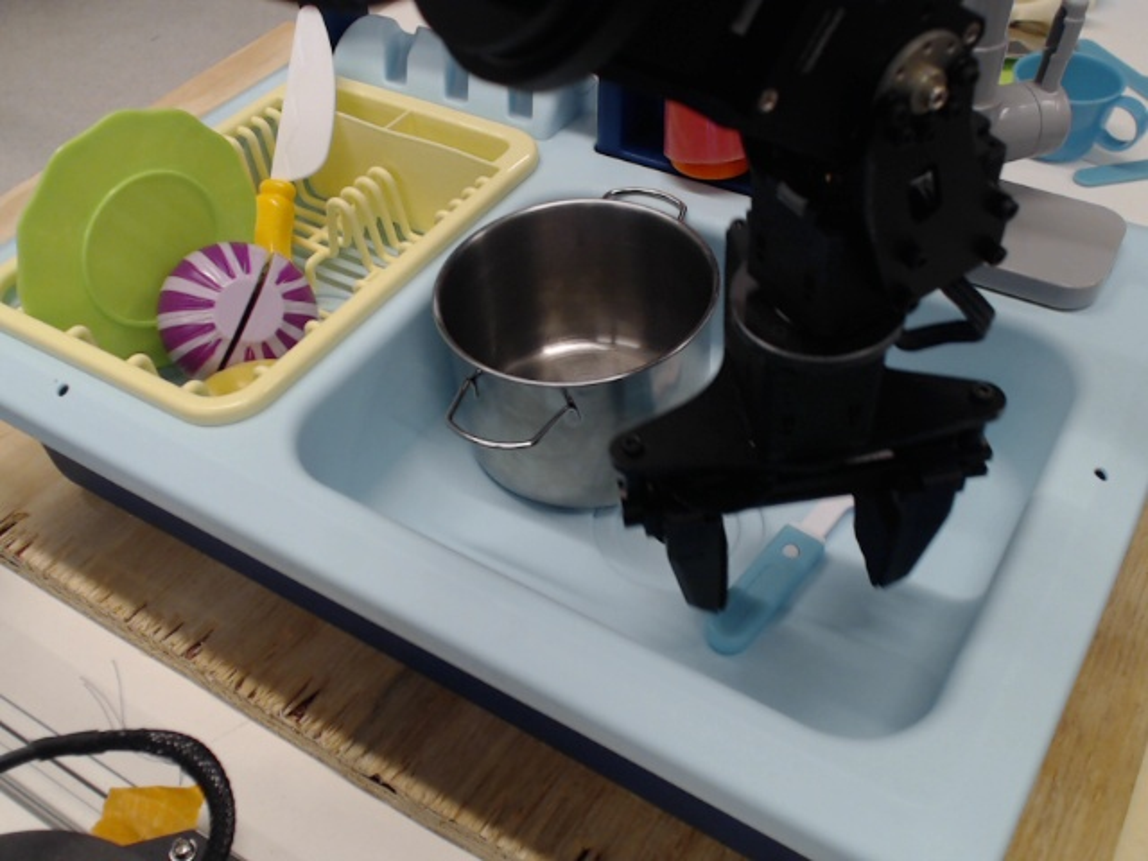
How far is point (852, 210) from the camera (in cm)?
21.5
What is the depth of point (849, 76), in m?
0.18
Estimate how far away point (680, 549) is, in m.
0.29
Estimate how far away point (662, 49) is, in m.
0.17
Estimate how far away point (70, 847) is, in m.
0.27
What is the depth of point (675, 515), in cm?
28.6
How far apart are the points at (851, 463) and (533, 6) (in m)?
0.19
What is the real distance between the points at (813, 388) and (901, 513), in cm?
6.3
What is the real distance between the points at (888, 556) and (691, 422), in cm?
7.8
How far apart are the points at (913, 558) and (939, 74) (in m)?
0.16
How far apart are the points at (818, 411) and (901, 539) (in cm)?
6.3
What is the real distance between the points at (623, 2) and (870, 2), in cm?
5.7
